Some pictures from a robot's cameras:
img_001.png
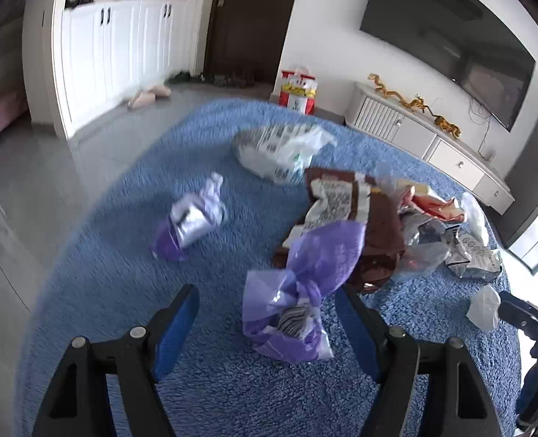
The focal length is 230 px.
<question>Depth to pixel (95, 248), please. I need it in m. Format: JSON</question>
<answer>{"answer_m": 0.141}</answer>
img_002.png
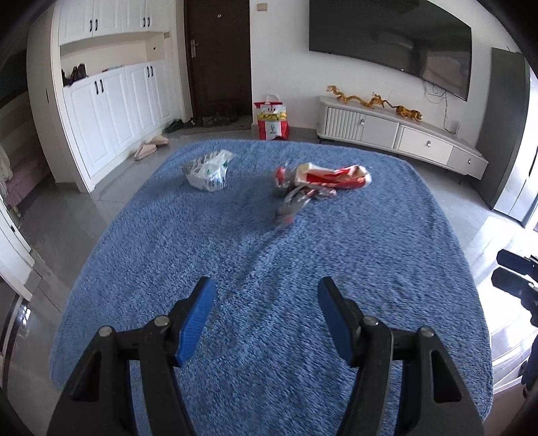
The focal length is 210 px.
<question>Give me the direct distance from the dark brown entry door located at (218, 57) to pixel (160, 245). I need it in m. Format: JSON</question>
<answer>{"answer_m": 2.570}</answer>
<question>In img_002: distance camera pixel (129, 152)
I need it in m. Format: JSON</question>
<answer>{"answer_m": 1.648}</answer>
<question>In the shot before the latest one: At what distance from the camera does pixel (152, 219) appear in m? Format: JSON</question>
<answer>{"answer_m": 0.172}</answer>
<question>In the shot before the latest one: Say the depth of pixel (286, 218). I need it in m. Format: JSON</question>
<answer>{"answer_m": 0.201}</answer>
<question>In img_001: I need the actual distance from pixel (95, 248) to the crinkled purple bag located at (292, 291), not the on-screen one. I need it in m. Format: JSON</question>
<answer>{"answer_m": 0.156}</answer>
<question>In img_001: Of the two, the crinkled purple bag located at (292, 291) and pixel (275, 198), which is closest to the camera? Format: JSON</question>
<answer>{"answer": "crinkled purple bag located at (292, 291)"}</answer>
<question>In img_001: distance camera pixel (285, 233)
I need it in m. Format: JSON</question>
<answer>{"answer_m": 0.189}</answer>
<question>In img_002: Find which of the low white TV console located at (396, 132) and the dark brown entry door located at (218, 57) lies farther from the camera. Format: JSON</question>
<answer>{"answer": "dark brown entry door"}</answer>
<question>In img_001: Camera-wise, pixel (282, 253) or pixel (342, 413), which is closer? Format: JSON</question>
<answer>{"answer": "pixel (342, 413)"}</answer>
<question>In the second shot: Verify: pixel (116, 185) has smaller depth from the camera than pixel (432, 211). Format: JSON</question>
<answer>{"answer": false}</answer>
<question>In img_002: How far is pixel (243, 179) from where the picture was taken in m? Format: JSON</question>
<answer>{"answer_m": 0.353}</answer>
